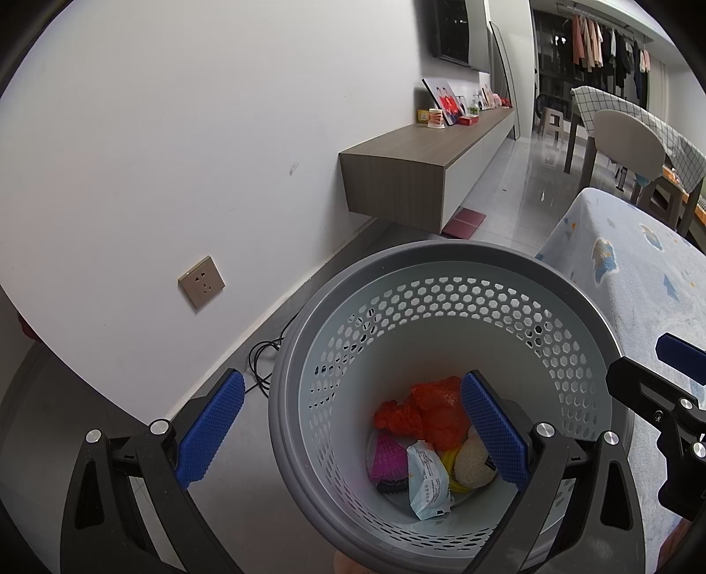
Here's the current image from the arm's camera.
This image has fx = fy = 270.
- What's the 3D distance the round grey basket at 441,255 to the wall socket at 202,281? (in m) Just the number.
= 0.480
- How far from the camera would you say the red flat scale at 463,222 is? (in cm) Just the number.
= 106.1
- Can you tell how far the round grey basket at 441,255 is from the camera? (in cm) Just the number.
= 24.2
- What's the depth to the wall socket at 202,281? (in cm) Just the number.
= 50.6
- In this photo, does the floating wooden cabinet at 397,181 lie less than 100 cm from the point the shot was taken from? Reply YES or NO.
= YES.
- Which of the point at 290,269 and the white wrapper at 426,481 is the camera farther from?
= point at 290,269
